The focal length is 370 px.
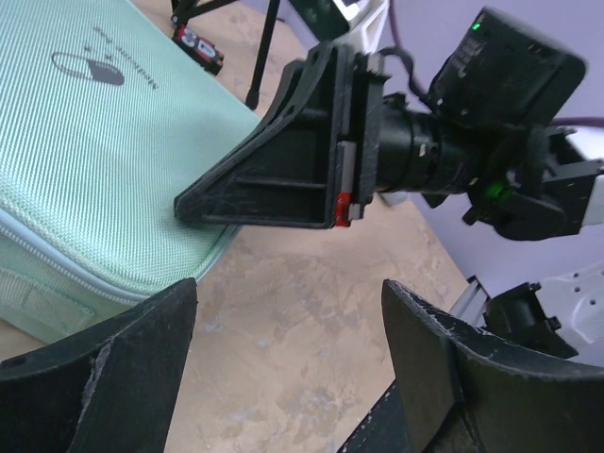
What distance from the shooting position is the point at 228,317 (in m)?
0.308

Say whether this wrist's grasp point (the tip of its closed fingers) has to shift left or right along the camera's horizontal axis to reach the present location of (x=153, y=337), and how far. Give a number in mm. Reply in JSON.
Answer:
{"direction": "left", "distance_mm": 36}

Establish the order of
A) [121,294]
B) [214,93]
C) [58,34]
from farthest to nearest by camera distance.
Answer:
1. [214,93]
2. [58,34]
3. [121,294]

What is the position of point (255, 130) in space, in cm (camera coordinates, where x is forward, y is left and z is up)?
(21.4, 3.1, 5.8)

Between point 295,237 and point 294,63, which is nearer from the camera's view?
point 294,63

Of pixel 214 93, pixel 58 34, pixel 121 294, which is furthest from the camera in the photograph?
pixel 214 93

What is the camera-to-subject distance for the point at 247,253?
363 mm

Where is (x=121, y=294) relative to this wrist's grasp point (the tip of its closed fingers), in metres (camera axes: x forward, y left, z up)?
(0.023, 0.079, -0.006)

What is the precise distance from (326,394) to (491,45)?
296 millimetres

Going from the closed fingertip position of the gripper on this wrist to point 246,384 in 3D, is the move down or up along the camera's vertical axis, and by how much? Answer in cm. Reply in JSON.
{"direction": "down", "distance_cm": 9.6}

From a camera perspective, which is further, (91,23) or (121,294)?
(91,23)

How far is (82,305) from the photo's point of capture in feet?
0.604

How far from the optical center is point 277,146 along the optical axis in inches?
7.94

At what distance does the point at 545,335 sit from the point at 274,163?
13.82 inches

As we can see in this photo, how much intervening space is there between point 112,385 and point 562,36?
0.765 metres

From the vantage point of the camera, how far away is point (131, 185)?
0.199 meters

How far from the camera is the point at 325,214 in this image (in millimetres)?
210

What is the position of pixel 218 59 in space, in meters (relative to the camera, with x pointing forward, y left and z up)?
(0.499, 0.122, 0.232)

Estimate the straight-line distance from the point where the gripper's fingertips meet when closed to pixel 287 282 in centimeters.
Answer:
23.2

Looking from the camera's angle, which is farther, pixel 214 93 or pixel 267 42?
pixel 267 42

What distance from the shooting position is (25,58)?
195 millimetres

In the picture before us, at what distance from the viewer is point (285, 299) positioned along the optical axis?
36.3 centimetres

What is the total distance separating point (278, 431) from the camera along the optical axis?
28.1 cm

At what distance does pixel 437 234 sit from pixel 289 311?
48.8 cm

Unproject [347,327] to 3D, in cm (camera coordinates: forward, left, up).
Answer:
(40.2, -4.3, -10.7)

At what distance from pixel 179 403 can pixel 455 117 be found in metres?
0.260

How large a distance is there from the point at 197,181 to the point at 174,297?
9.0 centimetres
